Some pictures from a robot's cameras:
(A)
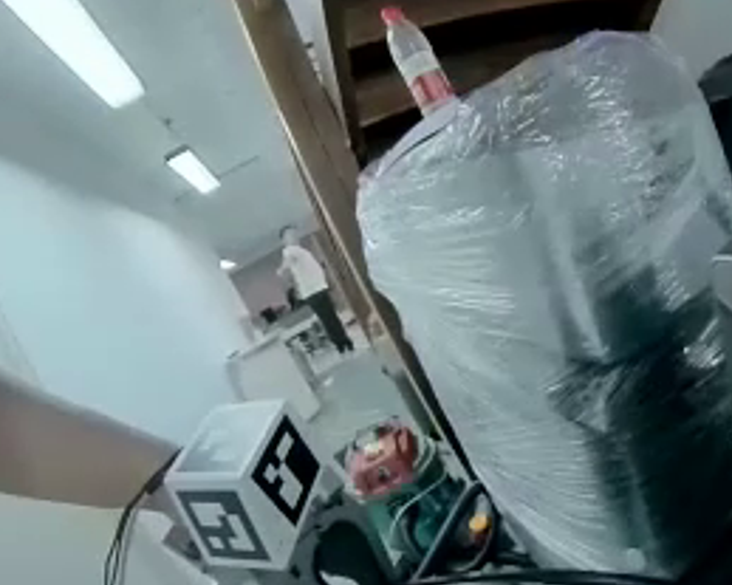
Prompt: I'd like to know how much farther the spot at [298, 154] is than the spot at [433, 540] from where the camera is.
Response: 31.7 cm

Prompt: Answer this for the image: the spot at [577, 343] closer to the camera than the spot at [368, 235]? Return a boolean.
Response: true

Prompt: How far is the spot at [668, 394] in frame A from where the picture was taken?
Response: 47.8 cm

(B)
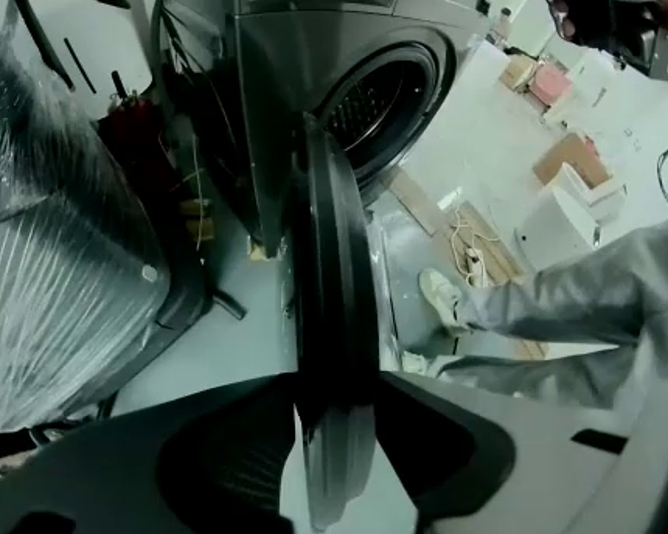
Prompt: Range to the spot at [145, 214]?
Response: 42.9 cm

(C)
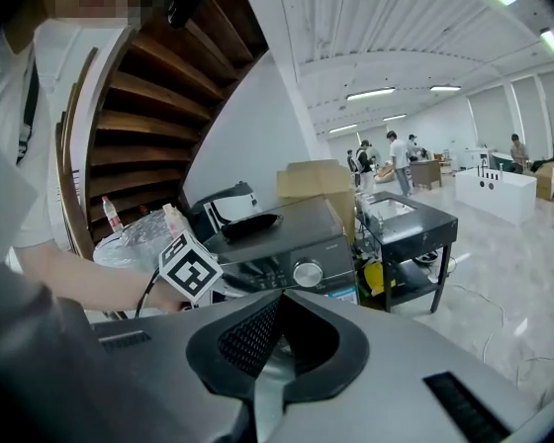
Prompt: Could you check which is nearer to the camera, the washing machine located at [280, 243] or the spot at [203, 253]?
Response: the spot at [203, 253]

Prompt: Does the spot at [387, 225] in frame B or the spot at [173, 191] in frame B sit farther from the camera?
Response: the spot at [387, 225] in frame B

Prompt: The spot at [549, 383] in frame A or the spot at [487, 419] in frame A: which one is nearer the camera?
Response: the spot at [549, 383] in frame A

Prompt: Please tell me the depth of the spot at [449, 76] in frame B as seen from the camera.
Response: 43.5 cm

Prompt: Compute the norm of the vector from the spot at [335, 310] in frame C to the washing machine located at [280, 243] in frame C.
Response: 29.3 cm

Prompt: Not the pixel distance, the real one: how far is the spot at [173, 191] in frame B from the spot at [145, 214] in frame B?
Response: 24.8 cm

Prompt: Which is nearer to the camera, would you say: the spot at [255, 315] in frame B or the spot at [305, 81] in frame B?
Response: the spot at [305, 81] in frame B

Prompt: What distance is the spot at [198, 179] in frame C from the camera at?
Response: 178.5 cm

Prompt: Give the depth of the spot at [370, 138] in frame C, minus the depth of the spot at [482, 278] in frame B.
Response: 353.1 cm

